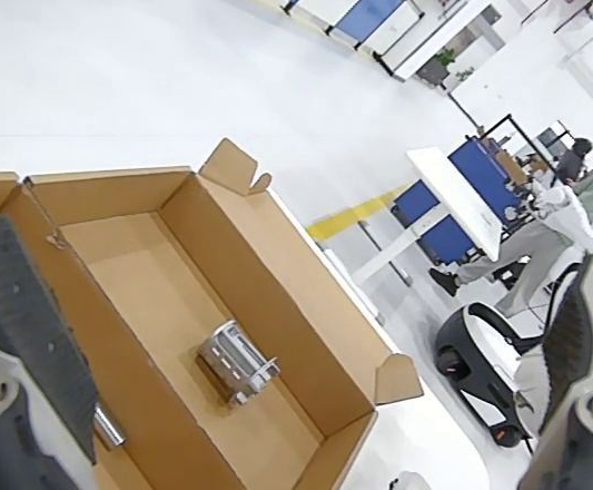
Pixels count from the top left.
What's the distance from my viewpoint to the point at [532, 266]?

10.4 feet.

How much distance separates the camera from the point at [287, 144]?

10.1 feet.

Compared with the point at [463, 238], is the point at [237, 110] farther from the camera?

Nope.

distance from camera to the point at [465, 267]?

11.4 feet.

